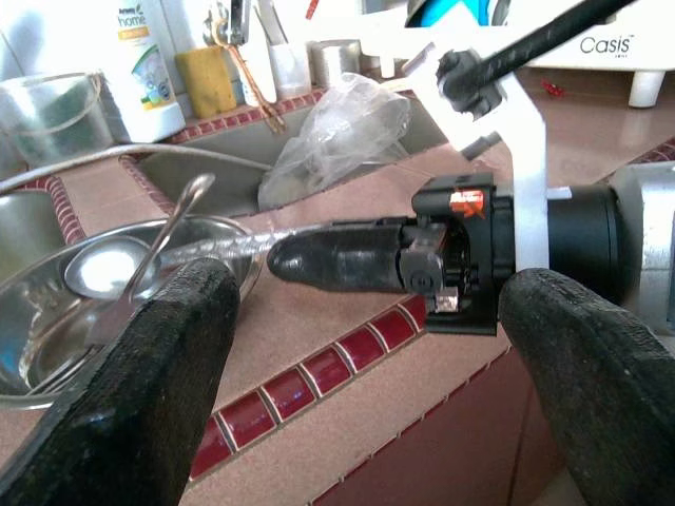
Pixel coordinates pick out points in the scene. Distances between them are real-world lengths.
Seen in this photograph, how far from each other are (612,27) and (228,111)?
49.5cm

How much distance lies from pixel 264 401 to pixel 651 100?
0.473 metres

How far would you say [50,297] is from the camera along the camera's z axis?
0.753 feet

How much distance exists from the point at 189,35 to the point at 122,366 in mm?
671

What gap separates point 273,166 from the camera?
671 millimetres

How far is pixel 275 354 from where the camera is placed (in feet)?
0.640

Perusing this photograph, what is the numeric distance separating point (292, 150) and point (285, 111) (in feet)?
0.253

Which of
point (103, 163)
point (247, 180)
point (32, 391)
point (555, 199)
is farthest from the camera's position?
point (247, 180)

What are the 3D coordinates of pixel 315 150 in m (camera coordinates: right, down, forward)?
(-0.033, -0.146, 0.610)

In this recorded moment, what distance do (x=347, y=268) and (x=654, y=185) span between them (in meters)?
0.103

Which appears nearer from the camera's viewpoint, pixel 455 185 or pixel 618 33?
pixel 455 185

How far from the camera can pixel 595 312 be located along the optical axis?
0.074m

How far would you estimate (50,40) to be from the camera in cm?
52.9

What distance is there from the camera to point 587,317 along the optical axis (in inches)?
2.89

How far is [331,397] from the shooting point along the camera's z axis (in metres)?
0.187

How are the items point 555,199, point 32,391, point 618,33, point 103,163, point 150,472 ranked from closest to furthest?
point 150,472, point 555,199, point 32,391, point 618,33, point 103,163

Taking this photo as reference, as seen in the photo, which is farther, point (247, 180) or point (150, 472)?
point (247, 180)

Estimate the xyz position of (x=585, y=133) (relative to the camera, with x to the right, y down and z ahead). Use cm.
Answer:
(22.7, -11.0, 38.9)

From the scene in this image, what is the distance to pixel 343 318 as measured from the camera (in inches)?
8.26

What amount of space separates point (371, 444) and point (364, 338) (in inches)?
2.41

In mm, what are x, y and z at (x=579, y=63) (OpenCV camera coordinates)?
(250, -196, 438)

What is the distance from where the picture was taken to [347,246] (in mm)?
169

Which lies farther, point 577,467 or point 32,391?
point 32,391
